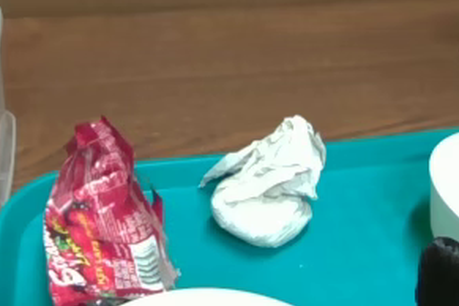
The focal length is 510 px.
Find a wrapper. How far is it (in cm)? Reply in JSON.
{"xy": [104, 226], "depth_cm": 29.0}
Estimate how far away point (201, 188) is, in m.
0.347
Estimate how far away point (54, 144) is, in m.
0.395
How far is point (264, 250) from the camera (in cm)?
30.2
